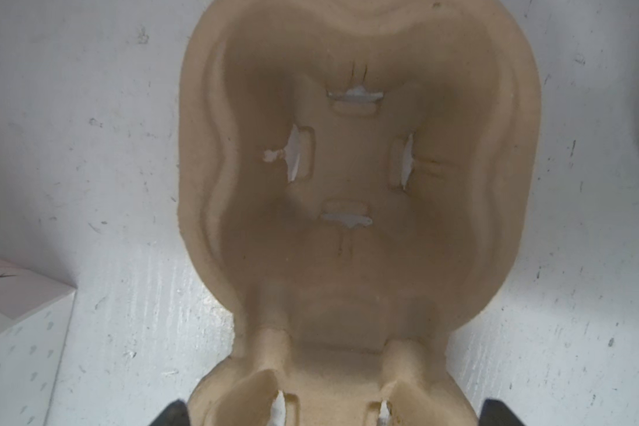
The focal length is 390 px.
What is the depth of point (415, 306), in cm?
11.6
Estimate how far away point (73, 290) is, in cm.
16.7
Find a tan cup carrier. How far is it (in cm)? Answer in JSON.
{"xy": [357, 140], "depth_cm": 15.0}
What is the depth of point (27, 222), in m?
0.165
